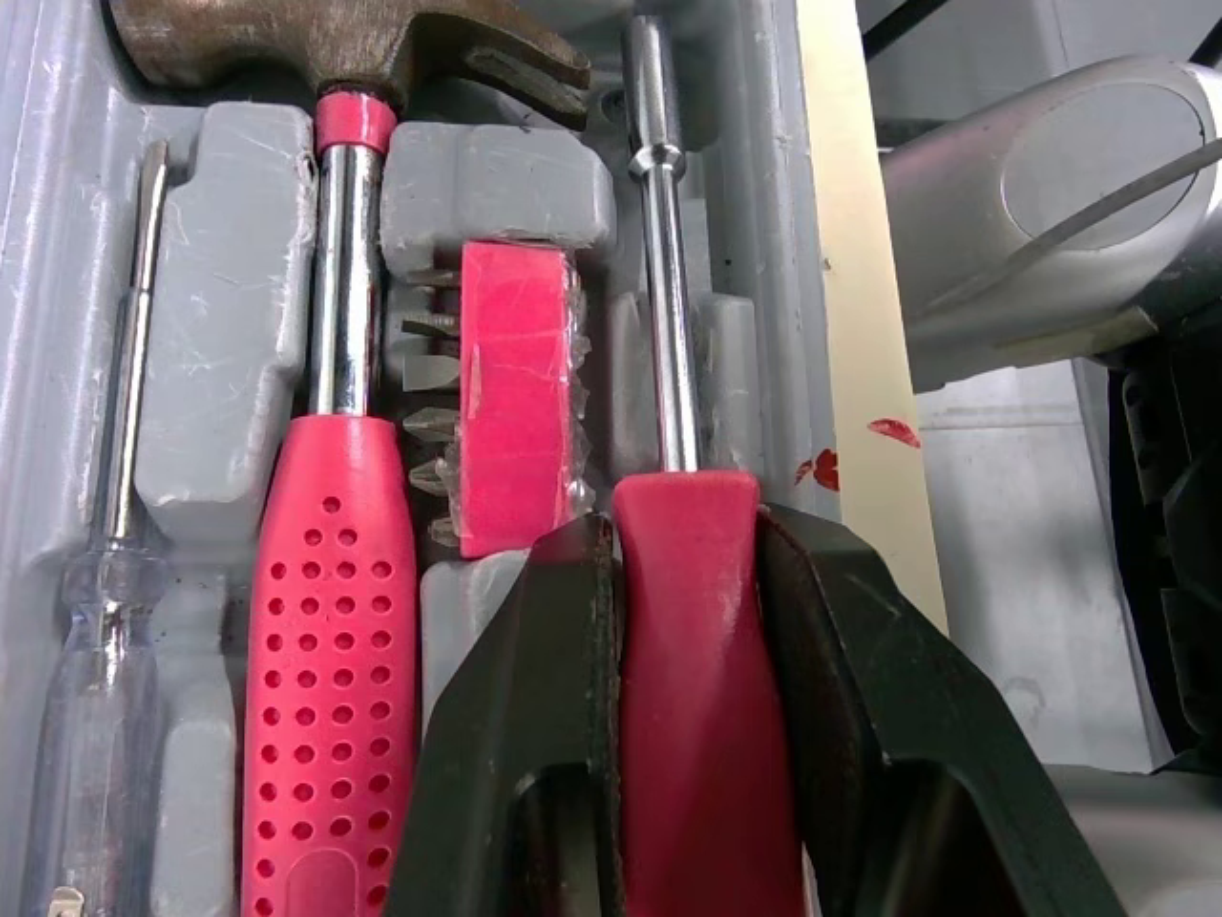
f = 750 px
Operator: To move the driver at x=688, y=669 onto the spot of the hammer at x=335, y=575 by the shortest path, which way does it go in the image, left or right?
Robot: left
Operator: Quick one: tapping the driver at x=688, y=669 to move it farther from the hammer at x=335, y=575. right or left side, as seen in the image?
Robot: left
